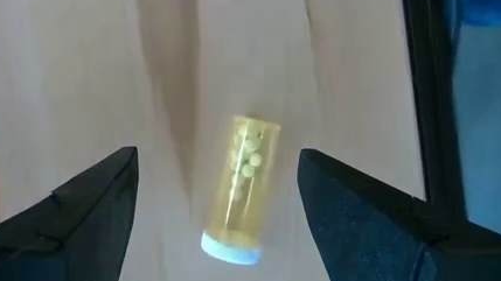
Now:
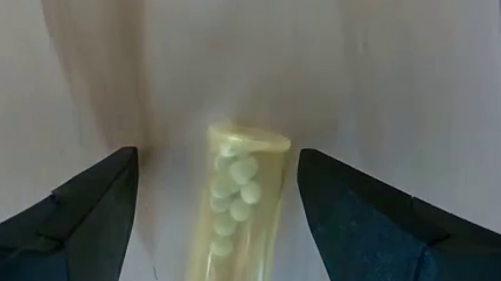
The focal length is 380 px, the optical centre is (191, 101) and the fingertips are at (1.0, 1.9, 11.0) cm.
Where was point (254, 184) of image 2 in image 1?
[257, 154]
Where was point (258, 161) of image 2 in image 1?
[261, 140]
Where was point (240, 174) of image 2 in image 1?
[249, 147]
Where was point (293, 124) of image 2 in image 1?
[284, 117]
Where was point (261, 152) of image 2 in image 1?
[263, 132]
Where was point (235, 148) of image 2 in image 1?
[248, 128]
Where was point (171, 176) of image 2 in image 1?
[207, 144]
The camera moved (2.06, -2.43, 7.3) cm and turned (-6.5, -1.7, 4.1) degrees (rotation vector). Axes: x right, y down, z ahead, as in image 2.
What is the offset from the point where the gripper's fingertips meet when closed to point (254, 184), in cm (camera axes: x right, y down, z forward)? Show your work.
Same point in image 1: (257, 154)
Lens distortion: small
Without the rotation = (257, 154) rotated by (6.5, 1.7, -4.1) degrees = (270, 106)
Shift in y = 106 - 184 = -78 px
Pixels from centre = 106 - 101 = 5 px
Depth = (focal length · move down - pixels from centre · move ahead) / shift = (380 · (-2.43) - 5 · 7.3) / (-78) = (-923.4 - 36.5) / (-78) = -959.9 / (-78) = 12.3 cm
Right of the camera = (x - centre x) · depth / focal length = (254 - 191) · 12.3 / 380 = 2.0 cm
Down from the camera = (y - centre y) · depth / focal length = (184 - 101) · 12.3 / 380 = 2.7 cm
Offset = (right, down, depth) - fingertips = (2.0, 2.7, 12.3) - (1.0, 1.9, 11.0) = (1.0, 0.8, 1.3) cm
Is that point where the fingertips would close? maybe
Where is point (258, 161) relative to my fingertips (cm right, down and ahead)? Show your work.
Same point in image 1: (261, 140)
Lens distortion: small
Without the rotation = (261, 140) rotated by (6.5, 1.7, -4.1) degrees = (273, 91)
Shift in y = 91 - 161 = -70 px
Pixels from centre = 91 - 101 = -10 px
Depth = (focal length · move down - pixels from centre · move ahead) / shift = (380 · (-2.43) - (-10) · 7.3) / (-70) = (-923.4 - (-73)) / (-70) = -850.4 / (-70) = 12.1 cm
Right of the camera = (x - centre x) · depth / focal length = (258 - 191) · 12.1 / 380 = 2.1 cm
Down from the camera = (y - centre y) · depth / focal length = (161 - 101) · 12.1 / 380 = 1.9 cm
Offset = (right, down, depth) - fingertips = (2.1, 1.9, 12.1) - (1.0, 1.9, 11.0) = (1.1, 0.0, 1.1) cm
Is that point where the fingertips would close? maybe
